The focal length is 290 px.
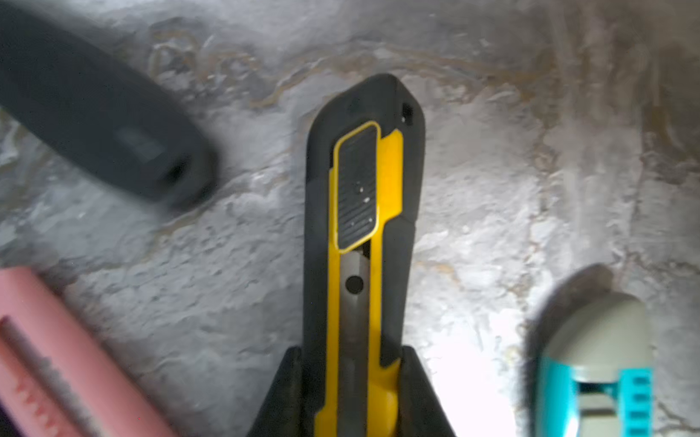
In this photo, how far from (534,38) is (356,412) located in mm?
133

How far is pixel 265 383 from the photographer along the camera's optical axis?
0.100 meters

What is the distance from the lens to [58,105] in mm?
83

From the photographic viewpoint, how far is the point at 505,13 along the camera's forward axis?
105 millimetres

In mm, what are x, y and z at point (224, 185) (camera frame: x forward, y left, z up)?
(100, 43, 11)

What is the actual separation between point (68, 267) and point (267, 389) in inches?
3.00

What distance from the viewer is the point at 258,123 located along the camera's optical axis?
0.329ft

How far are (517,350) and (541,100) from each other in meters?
0.087

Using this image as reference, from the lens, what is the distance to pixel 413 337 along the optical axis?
10.2cm

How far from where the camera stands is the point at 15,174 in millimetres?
96

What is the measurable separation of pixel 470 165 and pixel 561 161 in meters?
0.035

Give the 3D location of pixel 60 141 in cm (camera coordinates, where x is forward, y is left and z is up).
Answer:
(8.4, 8.5, 2.1)

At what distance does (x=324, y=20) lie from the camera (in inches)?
4.00

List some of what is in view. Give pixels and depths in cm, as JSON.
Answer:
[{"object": "art knife", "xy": [363, 227], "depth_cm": 7.5}]

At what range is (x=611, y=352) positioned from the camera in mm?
91
